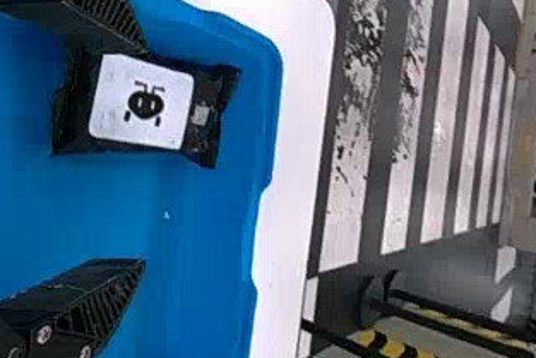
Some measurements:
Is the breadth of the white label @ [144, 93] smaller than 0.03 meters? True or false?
False
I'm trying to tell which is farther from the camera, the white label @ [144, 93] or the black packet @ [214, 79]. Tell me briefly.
That's the black packet.
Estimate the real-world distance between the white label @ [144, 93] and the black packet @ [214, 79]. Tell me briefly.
They're about 0.066 meters apart.
